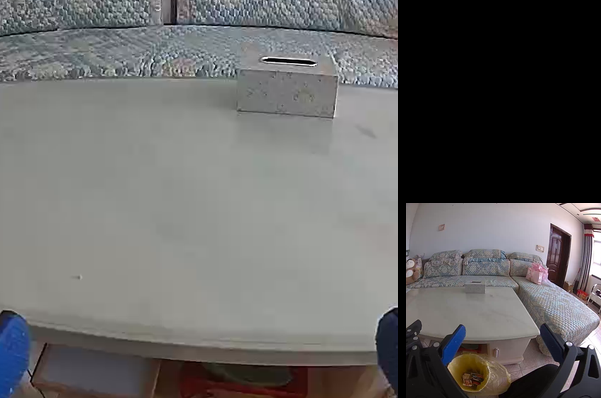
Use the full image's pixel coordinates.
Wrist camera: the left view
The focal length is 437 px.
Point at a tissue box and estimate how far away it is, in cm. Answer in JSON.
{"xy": [287, 93], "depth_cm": 78.2}
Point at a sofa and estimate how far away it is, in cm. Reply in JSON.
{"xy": [179, 11], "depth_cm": 164.5}
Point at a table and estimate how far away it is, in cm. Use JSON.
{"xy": [179, 210], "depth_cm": 57.3}
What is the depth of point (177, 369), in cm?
75.3
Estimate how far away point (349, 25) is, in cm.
156.2
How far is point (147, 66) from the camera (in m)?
1.236
